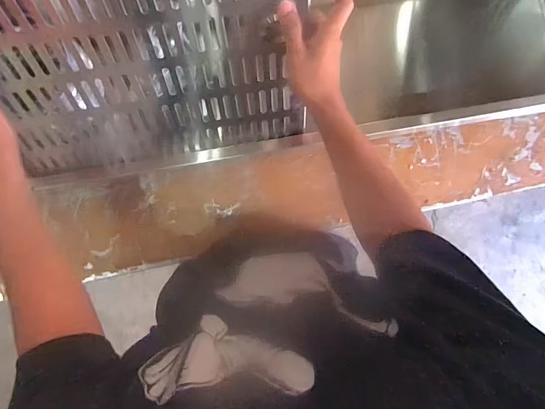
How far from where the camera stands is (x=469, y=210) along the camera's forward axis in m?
1.500

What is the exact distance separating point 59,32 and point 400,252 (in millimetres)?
625

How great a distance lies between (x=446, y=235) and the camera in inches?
58.12

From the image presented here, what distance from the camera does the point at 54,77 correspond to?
674mm

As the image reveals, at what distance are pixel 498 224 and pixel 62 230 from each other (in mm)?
1587

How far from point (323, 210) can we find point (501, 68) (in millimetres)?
730

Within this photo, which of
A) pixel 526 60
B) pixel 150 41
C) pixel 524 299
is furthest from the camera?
pixel 524 299

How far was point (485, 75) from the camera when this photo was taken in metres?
1.100

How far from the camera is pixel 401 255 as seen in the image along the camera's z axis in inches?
15.93

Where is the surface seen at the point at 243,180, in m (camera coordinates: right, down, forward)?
(-0.057, -0.046, 0.725)

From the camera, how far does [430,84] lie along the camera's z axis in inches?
51.04

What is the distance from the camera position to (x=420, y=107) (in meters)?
1.375

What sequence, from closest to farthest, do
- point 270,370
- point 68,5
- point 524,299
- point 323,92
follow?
point 270,370
point 323,92
point 68,5
point 524,299

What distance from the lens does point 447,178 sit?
75.8cm

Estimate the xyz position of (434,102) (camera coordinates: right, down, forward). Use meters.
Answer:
(0.558, -0.350, 1.318)

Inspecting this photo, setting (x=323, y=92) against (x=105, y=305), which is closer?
(x=323, y=92)

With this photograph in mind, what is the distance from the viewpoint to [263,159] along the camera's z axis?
2.356ft

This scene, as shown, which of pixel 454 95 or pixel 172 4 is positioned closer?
pixel 172 4

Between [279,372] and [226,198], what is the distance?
0.461m

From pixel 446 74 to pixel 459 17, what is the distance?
0.602 feet

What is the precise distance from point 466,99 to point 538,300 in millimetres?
970

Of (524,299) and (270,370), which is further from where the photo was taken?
(524,299)

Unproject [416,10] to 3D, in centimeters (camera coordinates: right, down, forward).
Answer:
(45.3, -61.4, 120.6)
